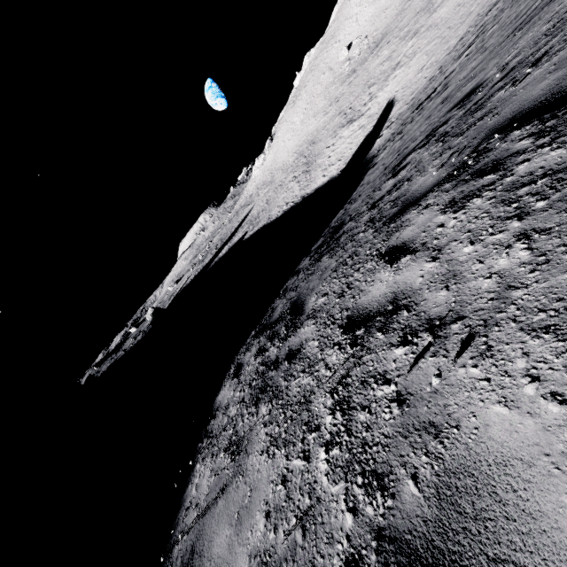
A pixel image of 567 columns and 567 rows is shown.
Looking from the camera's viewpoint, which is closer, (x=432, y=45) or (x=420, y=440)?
(x=420, y=440)

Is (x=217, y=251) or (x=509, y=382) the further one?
(x=217, y=251)

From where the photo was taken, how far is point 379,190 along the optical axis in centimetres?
707

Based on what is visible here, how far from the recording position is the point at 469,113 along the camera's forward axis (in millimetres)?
5008

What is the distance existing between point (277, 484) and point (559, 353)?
2.28 m

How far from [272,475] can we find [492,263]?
259 cm

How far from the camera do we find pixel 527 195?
2.26m

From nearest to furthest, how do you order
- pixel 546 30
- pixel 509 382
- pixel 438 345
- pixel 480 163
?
1. pixel 509 382
2. pixel 438 345
3. pixel 480 163
4. pixel 546 30

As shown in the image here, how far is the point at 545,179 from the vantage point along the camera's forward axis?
2.22 meters

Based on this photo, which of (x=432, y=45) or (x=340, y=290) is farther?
(x=432, y=45)

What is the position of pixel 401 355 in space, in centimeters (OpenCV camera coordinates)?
(94, 58, 226)

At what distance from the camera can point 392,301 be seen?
113 inches

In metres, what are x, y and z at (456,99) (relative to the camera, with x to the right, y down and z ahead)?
(4.27, -4.53, 6.99)

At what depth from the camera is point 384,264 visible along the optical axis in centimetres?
356

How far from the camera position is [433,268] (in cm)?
265

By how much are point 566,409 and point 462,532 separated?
27.7 inches

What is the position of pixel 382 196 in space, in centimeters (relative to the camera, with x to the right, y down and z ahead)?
(221, -196, 636)

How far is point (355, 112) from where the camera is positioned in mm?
37188

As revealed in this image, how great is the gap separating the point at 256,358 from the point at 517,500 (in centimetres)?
461

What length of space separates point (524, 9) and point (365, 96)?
110 feet

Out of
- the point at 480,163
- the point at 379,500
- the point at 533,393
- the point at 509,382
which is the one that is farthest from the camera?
the point at 480,163

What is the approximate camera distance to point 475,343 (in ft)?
5.87

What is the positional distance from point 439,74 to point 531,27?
48.7 ft
